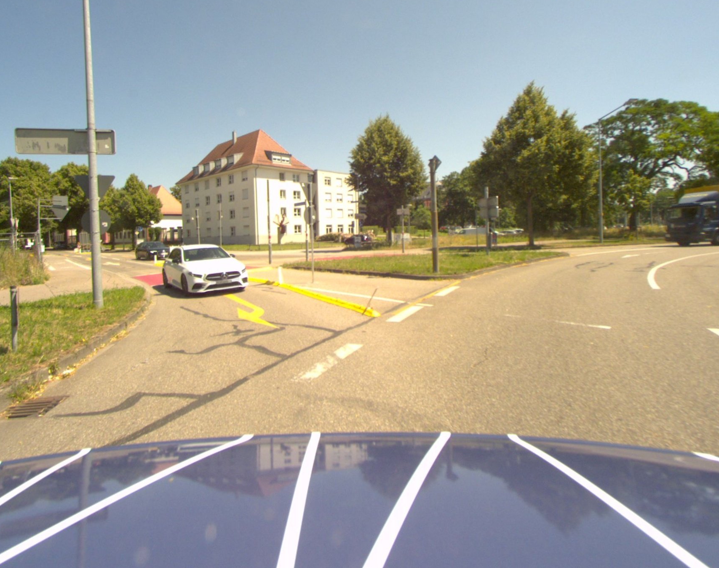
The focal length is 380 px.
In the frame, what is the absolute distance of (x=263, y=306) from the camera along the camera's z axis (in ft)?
30.0

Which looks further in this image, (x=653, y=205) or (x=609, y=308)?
(x=653, y=205)

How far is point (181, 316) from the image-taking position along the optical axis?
822 cm

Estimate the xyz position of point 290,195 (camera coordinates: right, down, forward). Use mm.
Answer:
(-11058, -13828, 57808)

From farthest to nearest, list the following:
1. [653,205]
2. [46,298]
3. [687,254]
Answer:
[653,205] > [687,254] > [46,298]

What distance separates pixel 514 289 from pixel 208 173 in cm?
6245

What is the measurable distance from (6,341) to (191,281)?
15.0ft

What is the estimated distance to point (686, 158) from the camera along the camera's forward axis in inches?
1587

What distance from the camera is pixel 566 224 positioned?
47.4 m

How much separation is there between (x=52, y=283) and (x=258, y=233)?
41.4 metres

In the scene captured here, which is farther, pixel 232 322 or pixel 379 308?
pixel 379 308

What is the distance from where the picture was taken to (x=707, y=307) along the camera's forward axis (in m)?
7.35

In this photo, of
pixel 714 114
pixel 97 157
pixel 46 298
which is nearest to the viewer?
pixel 97 157

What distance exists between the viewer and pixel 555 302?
8095mm

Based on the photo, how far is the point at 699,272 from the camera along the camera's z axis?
1180cm

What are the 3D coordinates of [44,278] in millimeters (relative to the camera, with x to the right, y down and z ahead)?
(-11967, -172, 13230)

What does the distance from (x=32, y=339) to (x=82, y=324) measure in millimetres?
1139

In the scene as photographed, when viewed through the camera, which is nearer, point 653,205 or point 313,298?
point 313,298

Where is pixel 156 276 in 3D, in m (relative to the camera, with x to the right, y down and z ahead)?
(-9.24, -0.30, 16.34)

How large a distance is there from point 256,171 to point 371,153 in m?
28.1

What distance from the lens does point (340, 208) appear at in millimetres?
65450

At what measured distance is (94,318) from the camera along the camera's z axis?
7312 mm

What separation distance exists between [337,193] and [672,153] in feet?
138
